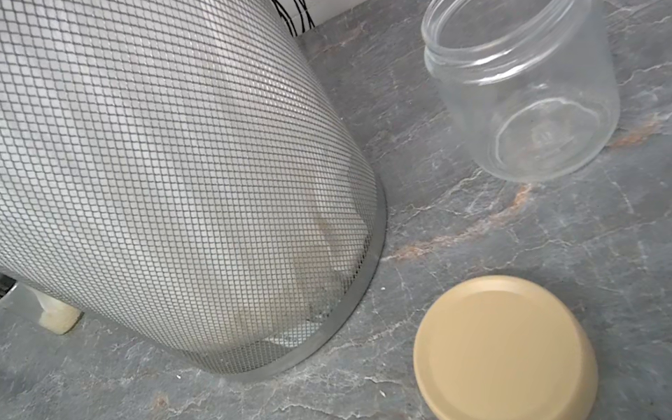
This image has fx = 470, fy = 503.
Query: distance camera the spot at [26, 128]
Result: 0.172 m.
Query: Length of the straight line joining the spot at [172, 207] and the spot at [26, 128]?
Result: 0.075 m.
Query: Quick check: how far is the spot at [240, 78] from the spot at [110, 198]?
Result: 0.084 m.
Query: Between the spot at [109, 74] and the spot at [174, 71], how far is it?
Result: 0.030 m.
Query: How much distance separates the camera from the spot at [110, 198]?
Result: 0.206 m.
Query: Range to the spot at [240, 78]?
Result: 0.231 m.
Query: Can you tell me whether the spot at [172, 207] or the spot at [109, 74] is closer to the camera?
Result: The spot at [109, 74].
Query: The spot at [174, 71]: less than 0.51 m from camera? Yes or no?
Result: Yes.
